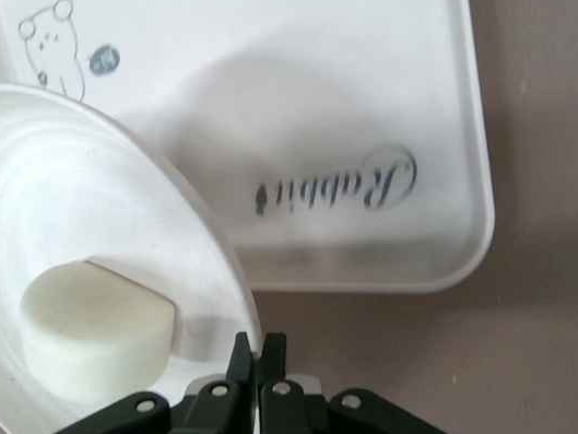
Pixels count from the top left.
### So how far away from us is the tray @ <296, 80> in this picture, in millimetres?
Somewhere near 201 millimetres.

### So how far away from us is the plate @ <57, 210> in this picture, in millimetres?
Somewhere near 194 millimetres.

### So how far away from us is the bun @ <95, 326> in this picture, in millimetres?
Somewhere near 162 millimetres.

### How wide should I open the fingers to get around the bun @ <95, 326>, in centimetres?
Around 6.3 centimetres across.

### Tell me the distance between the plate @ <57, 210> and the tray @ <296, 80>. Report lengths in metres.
It comes to 0.127 metres.

